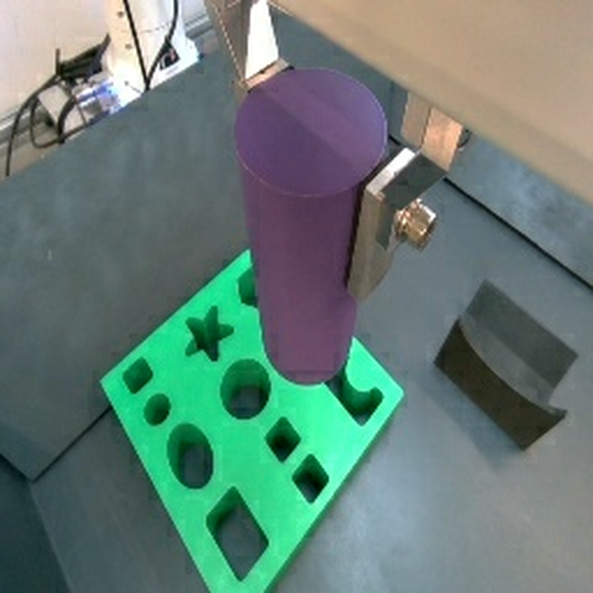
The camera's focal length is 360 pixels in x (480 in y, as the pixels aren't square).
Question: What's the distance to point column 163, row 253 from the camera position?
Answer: 44.6 centimetres

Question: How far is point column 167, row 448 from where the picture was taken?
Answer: 35.5 centimetres

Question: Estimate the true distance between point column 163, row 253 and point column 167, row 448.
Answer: 18.1 centimetres

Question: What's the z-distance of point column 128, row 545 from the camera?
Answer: 35.5 centimetres

